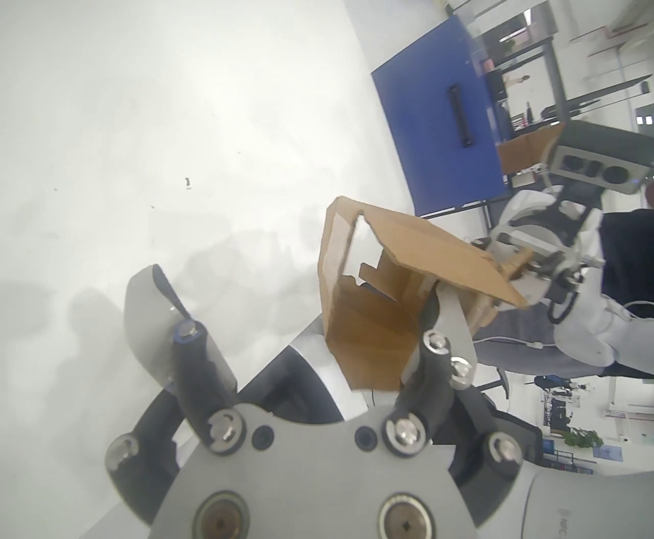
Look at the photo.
is the spot at (554, 285) closer than 0.1 m to the camera
No.

Any idea how far the spot at (89, 268) is from the spot at (217, 193) (m)?
0.133

distance from camera to the spot at (89, 268) (m)?
0.179

Compare the depth of the spot at (417, 158) and the spot at (306, 303). Which is farther?
spot at (417, 158)

Who's closer to the camera, the spot at (135, 36) or the spot at (393, 5)?
spot at (135, 36)

How far does the camera sit from the spot at (217, 193) (m)?
0.260

Estimate the real-world distance between the spot at (393, 5) and the spot at (417, 158). [m]
3.269

need distance the spot at (135, 36) to the spot at (306, 303)
[m]
0.339

